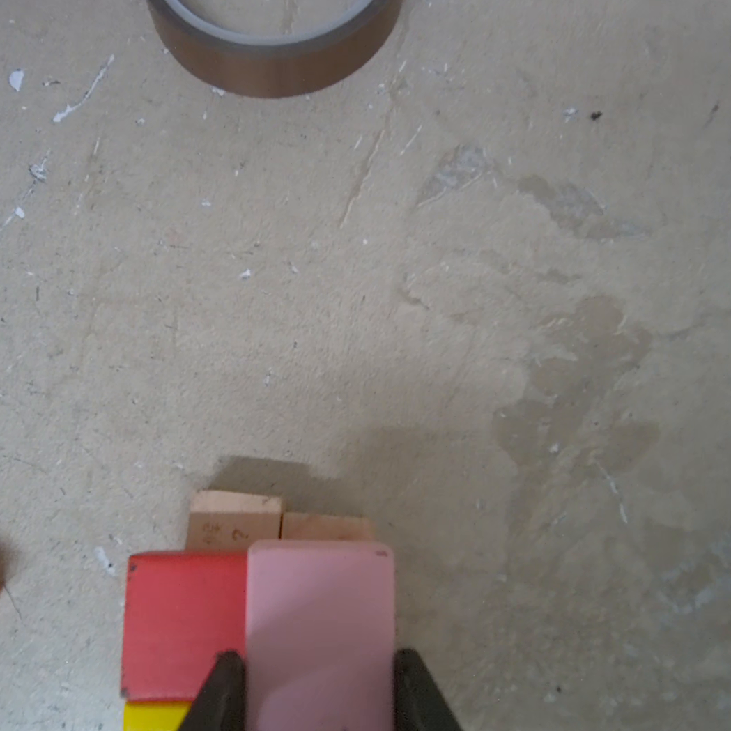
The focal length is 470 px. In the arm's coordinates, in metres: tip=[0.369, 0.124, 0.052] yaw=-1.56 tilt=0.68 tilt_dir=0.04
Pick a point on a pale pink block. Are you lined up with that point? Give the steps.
Pale pink block: pixel (319, 618)
Spot straight below the gripper: (308, 680)
Gap right in the picture ≈ 0.002 m
Gap up in the picture ≈ 0.012 m
Picture right, in the arm's axes = (cos(yaw), sin(yaw)) = (cos(-1.56), sin(-1.56)) = (0.011, -1.000)
Picture up, in the arm's axes = (-sin(yaw), cos(yaw)) = (1.000, 0.011)
Move = gap right × picture right + gap up × picture up = 0.002 × (0.011, -1.000) + 0.012 × (1.000, 0.011) = (0.012, -0.002) m
Target = tip + move = (0.369, 0.124) + (0.012, -0.002) = (0.381, 0.122) m
Length of the move = √(0.012² + (-0.002)²) = 0.012 m
Lined up (within 0.02 m)? 0.012 < 0.02, so yes
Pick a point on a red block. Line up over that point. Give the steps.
Red block: pixel (181, 618)
Spot straight below the gripper: (308, 680)
Gap right in the picture ≈ -0.029 m
Gap up in the picture ≈ 0.009 m
Picture right, in the arm's axes = (cos(yaw), sin(yaw)) = (cos(-1.56), sin(-1.56)) = (0.011, -1.000)
Picture up, in the arm's axes = (-sin(yaw), cos(yaw)) = (1.000, 0.011)
Move = gap right × picture right + gap up × picture up = -0.029 × (0.011, -1.000) + 0.009 × (1.000, 0.011) = (0.009, 0.029) m
Target = tip + move = (0.369, 0.124) + (0.009, 0.029) = (0.378, 0.153) m
Length of the move = √(0.009² + 0.029²) = 0.030 m
Lined up before the move (within 0.02 m)? 0.030 ≥ 0.02, so no
